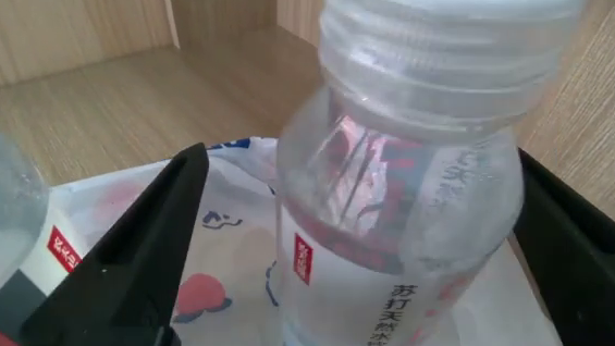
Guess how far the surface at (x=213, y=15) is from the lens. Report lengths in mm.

approximately 392 millimeters

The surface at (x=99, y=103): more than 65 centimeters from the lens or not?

no

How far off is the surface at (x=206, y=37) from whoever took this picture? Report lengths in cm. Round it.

approximately 38 centimeters

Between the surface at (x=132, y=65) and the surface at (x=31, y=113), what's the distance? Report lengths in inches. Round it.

approximately 4 inches

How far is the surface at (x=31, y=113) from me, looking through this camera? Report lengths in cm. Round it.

approximately 27 centimeters

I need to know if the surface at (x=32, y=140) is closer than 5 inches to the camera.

no

